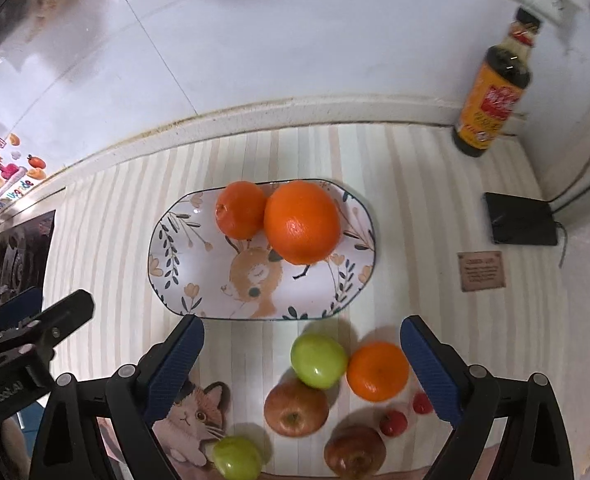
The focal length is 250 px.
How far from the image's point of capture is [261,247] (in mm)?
294

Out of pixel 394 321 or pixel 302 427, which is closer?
pixel 302 427

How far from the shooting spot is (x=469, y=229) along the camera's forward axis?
10.62 inches

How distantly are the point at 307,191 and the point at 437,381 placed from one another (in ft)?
0.622

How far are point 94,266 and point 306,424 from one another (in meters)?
0.404

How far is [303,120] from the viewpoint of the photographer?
342 mm

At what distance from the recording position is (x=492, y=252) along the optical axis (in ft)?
0.838

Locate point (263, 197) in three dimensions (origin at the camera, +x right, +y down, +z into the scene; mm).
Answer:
(-33, -44, 262)

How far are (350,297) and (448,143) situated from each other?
0.902 ft

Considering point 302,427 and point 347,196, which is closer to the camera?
point 302,427

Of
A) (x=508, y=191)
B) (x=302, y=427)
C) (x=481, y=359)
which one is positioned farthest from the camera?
(x=508, y=191)

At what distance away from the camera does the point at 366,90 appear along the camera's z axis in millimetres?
295

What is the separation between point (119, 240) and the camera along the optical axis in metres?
0.341

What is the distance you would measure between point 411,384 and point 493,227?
0.723ft

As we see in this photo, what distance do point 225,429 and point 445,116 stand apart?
52.4 centimetres

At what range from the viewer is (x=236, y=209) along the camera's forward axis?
0.839ft

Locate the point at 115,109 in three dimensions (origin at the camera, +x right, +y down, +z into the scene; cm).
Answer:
(-27.6, -20.3, 28.1)

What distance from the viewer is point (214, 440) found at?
23.4 centimetres

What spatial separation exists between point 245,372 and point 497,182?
0.428 metres

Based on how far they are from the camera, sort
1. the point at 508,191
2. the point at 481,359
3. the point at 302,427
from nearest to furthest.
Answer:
1. the point at 302,427
2. the point at 481,359
3. the point at 508,191

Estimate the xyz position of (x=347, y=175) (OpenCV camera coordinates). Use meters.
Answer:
(0.067, -0.083, 0.315)

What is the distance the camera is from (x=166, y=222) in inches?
12.06

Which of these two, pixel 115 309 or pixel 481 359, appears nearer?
pixel 481 359
